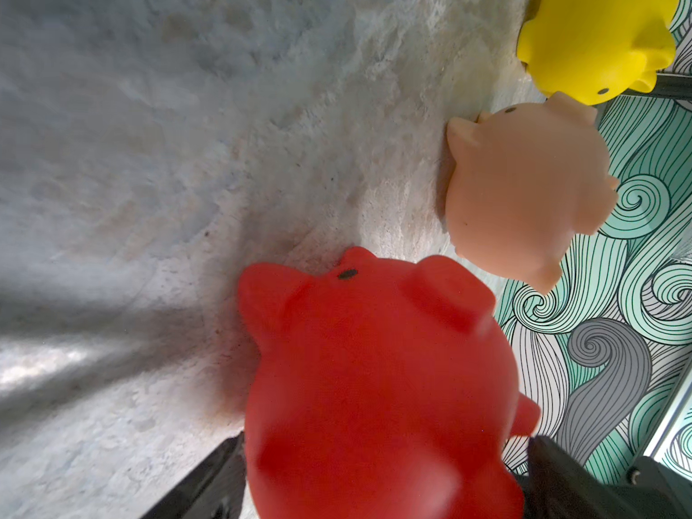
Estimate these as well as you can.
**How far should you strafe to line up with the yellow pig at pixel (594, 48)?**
6.3 inches to the right

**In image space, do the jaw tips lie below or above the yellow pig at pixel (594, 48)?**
below

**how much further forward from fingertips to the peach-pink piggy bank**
5.0 inches

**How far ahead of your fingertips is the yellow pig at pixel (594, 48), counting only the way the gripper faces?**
8.6 inches

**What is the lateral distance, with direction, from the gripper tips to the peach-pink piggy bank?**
3.5 inches to the right

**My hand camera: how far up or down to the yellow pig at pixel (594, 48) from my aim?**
5.1 inches up

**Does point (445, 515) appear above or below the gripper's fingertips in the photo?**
below

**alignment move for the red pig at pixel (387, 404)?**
0.0 inches to the right, then 0.8 inches up

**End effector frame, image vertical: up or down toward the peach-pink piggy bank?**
up

